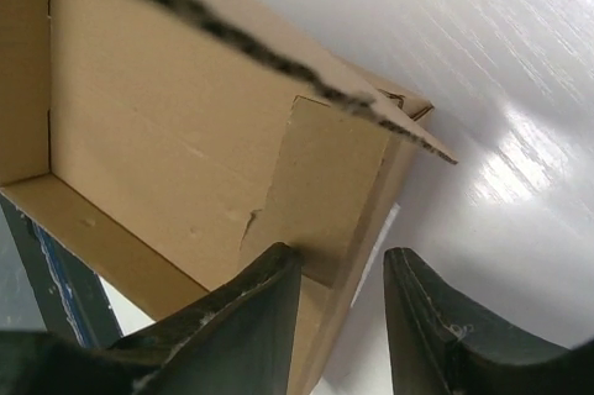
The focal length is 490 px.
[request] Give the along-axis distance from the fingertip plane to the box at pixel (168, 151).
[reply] 2.8 in
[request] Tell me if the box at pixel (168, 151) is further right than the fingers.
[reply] No
